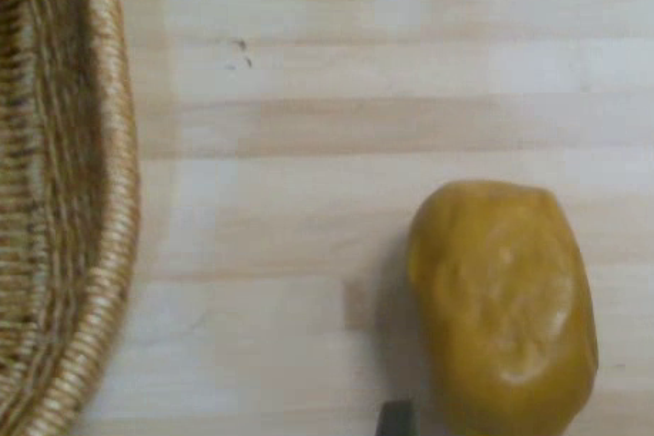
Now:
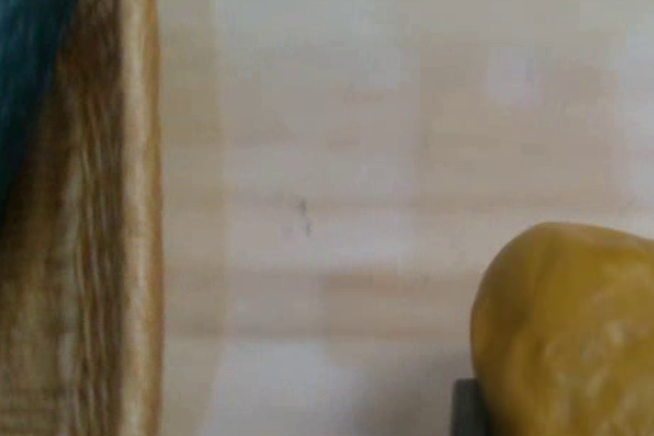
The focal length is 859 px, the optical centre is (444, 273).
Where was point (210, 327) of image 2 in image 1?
[165, 151]
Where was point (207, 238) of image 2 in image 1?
[156, 74]
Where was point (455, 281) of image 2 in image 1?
[384, 104]
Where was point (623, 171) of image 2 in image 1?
[528, 5]
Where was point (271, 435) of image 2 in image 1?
[229, 239]
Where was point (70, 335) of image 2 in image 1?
[37, 160]
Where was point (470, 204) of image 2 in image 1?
[395, 38]
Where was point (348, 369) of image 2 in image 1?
[294, 182]
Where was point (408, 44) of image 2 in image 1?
out of view
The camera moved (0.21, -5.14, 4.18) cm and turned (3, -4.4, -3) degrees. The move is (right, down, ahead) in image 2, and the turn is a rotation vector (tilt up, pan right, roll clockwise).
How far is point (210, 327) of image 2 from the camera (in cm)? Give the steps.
Match in image 1: (165, 151)
Lens distortion: small
With the camera's turn undone = (165, 151) rotated by (-3, 4.4, 3) degrees = (243, 186)
Shift in y = 186 − 327 = -141 px
Pixels from centre = 186 − 273 = -87 px
Depth = (focal length × move down − pixels from centre × move ahead) / shift = (859 × (-5.14) − (-87) × 4.18) / (-141) = (-4415.26 − (-363.66)) / (-141) = -4051.6 / (-141) = 28.7 cm
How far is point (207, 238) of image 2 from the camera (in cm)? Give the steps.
Match in image 1: (156, 74)
Lens distortion: small
With the camera's turn undone = (156, 74) rotated by (-3, 4.4, 3) degrees = (240, 112)
Shift in y = 112 − 238 = -126 px
Pixels from centre = 112 − 273 = -161 px
Depth = (focal length × move down − pixels from centre × move ahead) / shift = (859 × (-5.14) − (-161) × 4.18) / (-126) = (-4415.26 − (-672.98)) / (-126) = -3742.28 / (-126) = 29.7 cm
